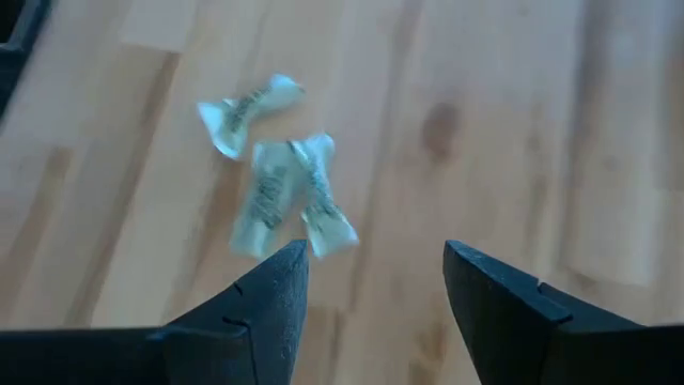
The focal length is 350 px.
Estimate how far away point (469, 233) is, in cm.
17.3
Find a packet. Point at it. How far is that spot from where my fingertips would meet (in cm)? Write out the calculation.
Where the fingertips would meet: at (378, 252), depth: about 10.9 cm
Packet: at (227, 116), depth: about 18.4 cm
Ahead = object depth - fingertip depth = 18.4 - 10.9 = 7.5 cm
Right of the fingertips: about -7.3 cm
Down from the fingertips: about -6.0 cm
Straight-line distance = sqrt(ahead^2 + right^2 + down^2) = sqrt(7.5^2 + (-7.3)^2 + (-6.0)^2) = 12.1 cm
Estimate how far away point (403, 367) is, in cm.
16.3
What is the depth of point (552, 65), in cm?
18.8
